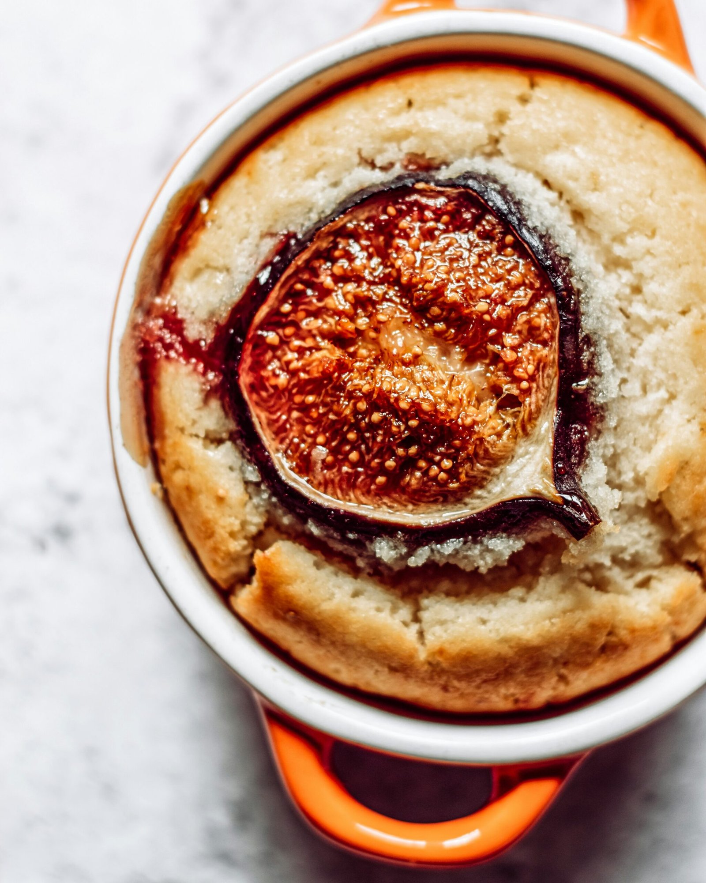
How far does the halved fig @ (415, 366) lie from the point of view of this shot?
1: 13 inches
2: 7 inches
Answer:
2
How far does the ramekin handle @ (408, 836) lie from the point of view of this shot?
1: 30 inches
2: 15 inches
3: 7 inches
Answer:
3
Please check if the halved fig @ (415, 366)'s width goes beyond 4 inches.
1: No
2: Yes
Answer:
1
